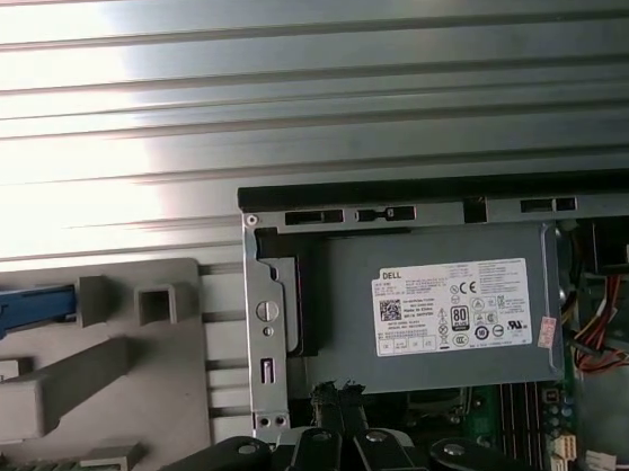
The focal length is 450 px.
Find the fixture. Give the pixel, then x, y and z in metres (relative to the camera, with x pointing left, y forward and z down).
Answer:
(114, 364), at (0.153, 0.332, 0.098)

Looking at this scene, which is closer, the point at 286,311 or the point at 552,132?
the point at 286,311

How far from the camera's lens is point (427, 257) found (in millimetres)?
219

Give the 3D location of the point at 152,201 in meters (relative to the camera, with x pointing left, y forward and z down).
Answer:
(0.135, 0.370, -0.029)

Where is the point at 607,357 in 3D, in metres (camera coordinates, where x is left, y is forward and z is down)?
(-0.231, 0.351, 0.096)

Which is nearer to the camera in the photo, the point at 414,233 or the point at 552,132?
the point at 414,233

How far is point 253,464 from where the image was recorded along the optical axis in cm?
10.0

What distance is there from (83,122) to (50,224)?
91 mm

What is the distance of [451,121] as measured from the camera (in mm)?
386

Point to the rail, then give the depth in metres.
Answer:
(6, 311), 0.244 metres

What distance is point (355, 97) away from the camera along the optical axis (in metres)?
0.382

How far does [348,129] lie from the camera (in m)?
0.381

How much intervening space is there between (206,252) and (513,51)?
31.6 centimetres

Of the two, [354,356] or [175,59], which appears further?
[175,59]

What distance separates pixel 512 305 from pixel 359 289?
77 millimetres

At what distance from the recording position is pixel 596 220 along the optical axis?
0.224 metres

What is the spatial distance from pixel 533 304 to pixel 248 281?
0.140 m

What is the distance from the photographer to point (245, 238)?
0.204m

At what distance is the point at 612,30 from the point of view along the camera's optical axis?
39.7 centimetres
